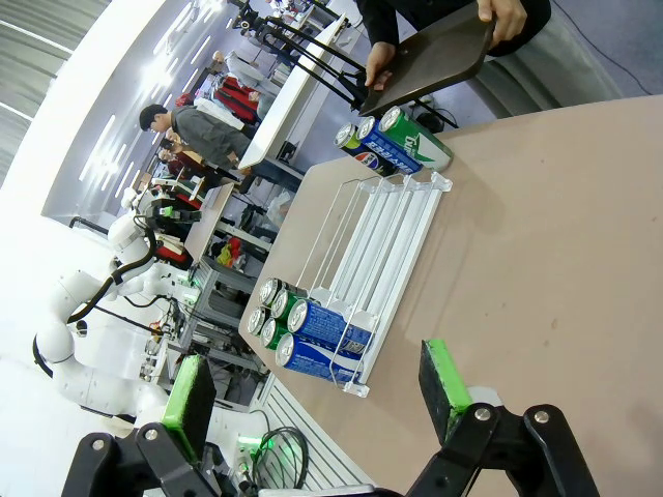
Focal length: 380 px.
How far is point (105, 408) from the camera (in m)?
0.804
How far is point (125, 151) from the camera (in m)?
4.117
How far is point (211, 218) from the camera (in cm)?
254.7
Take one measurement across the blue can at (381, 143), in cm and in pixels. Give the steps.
Actual size ~ 13.8 cm
Endpoints: (360, 122), (411, 173)
Size in the image = sqrt((411 - 360)**2 + (173 - 122)**2) = 72 px
